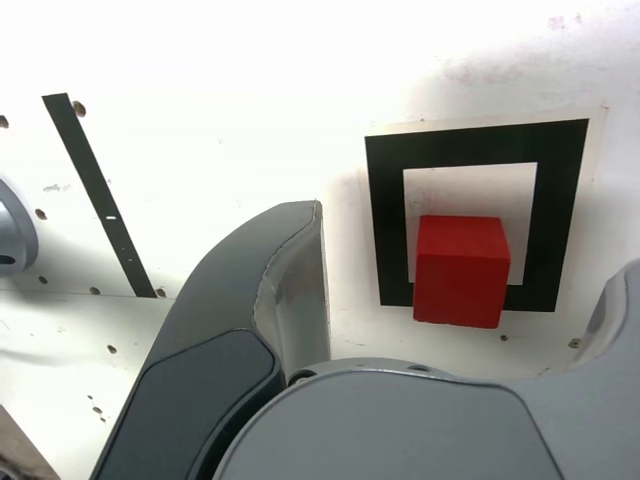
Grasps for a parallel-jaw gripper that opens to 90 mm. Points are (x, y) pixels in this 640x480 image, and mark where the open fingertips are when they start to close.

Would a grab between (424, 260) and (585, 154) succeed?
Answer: No

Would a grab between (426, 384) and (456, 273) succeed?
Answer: No

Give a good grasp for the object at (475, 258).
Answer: [[395, 252], [521, 262]]

